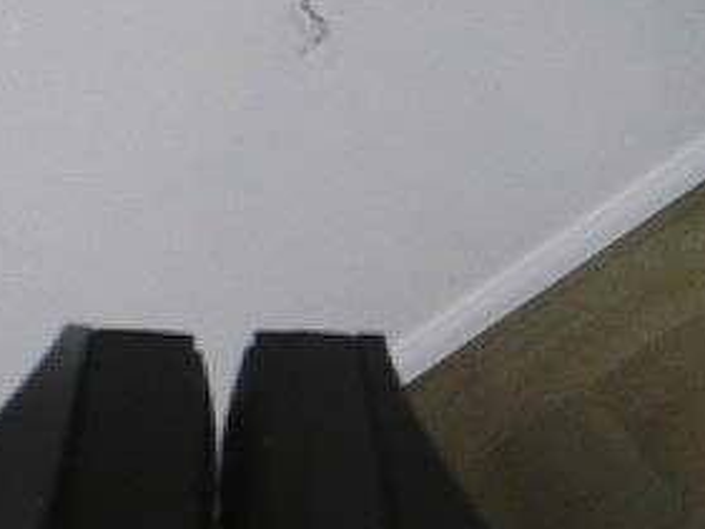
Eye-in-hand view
**Question:** Camera-to-spot at pixel 467,522 range?
[a] 0.134 meters [b] 0.294 meters [c] 0.198 meters [d] 0.090 meters
**Answer:** d

**Question:** Can you tell how far the spot at pixel 71,61 is from the camera?
[a] 0.758 meters [b] 0.350 meters
**Answer:** b

**Question:** Which is farther out, the spot at pixel 171,475 or the spot at pixel 209,126?
[a] the spot at pixel 171,475 [b] the spot at pixel 209,126
**Answer:** b

**Question:** depth from camera for the spot at pixel 159,18
[a] 0.358 meters [b] 0.177 meters [c] 0.722 meters [d] 1.457 meters
**Answer:** a

**Question:** Of the spot at pixel 116,404 and the spot at pixel 590,109, which is a longer way from the camera?
[a] the spot at pixel 590,109 [b] the spot at pixel 116,404
**Answer:** a

**Question:** From the spot at pixel 590,109, how far is the spot at pixel 209,126?
[a] 0.186 meters [b] 0.111 meters
**Answer:** b

**Question:** Estimate how far the spot at pixel 71,61 lies from the spot at pixel 171,475 in the physical scene.
[a] 0.477 meters [b] 0.826 meters [c] 1.430 meters [d] 0.275 meters
**Answer:** d

